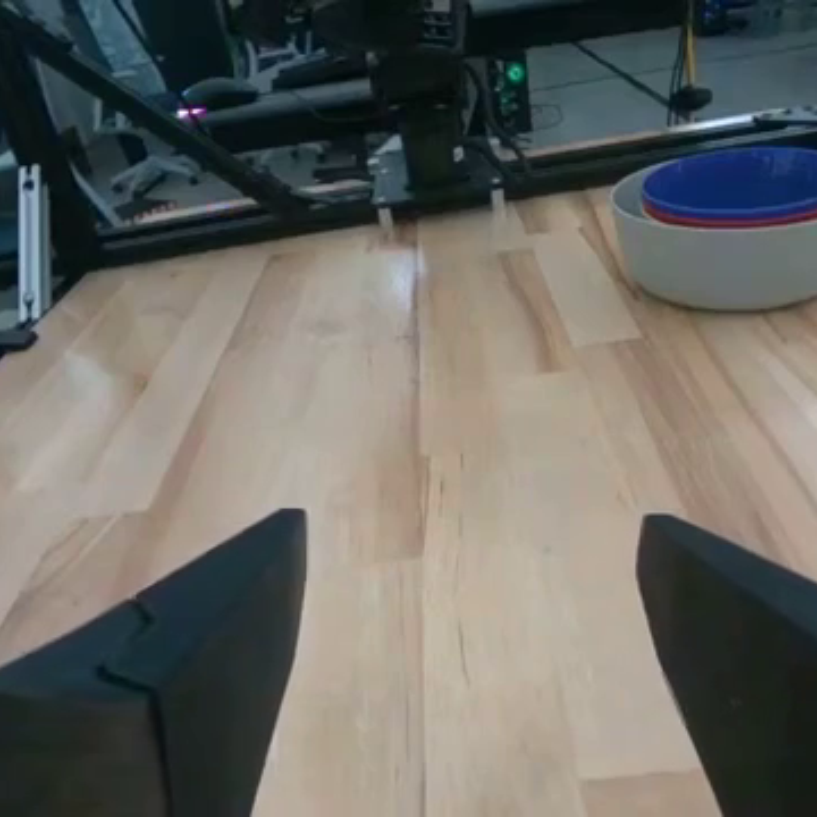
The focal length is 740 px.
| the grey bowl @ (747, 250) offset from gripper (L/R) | Right: 17.4cm |
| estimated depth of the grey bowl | 41.4cm |
